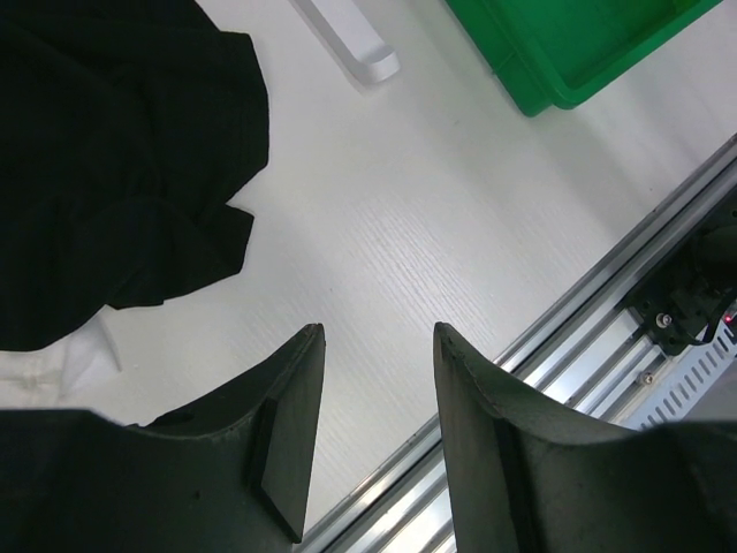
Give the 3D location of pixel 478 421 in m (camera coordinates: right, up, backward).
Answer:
(0.019, -0.026, -0.082)

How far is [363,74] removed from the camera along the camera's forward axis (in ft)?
1.150

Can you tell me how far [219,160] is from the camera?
32.1 centimetres

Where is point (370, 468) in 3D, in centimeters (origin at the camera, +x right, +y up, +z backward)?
(-0.3, -14.3, -33.6)

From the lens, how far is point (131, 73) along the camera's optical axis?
310 millimetres

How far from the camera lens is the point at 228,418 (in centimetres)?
7.3

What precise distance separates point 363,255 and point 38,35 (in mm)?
259

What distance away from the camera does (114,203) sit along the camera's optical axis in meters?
0.279

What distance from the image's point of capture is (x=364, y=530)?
1.084 ft

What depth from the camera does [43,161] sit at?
0.285 m

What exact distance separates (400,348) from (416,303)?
0.037 meters

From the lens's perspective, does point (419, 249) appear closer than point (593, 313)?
Yes

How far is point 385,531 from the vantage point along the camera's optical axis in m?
0.334

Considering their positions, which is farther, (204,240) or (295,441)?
(204,240)

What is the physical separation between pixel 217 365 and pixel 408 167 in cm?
21.1

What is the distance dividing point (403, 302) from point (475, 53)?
0.227m

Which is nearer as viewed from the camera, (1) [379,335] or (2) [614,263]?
(1) [379,335]

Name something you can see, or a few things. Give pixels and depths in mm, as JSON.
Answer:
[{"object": "bin", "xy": [576, 58], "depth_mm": 413}]
